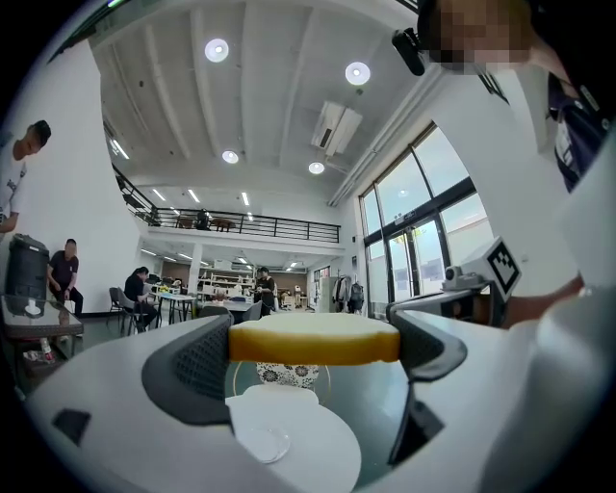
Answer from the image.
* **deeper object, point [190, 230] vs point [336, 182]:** point [336, 182]
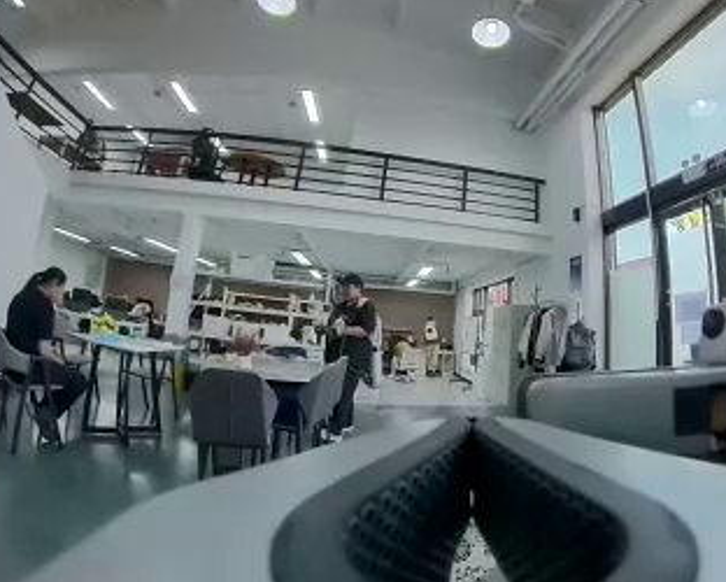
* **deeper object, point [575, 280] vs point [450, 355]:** point [450, 355]
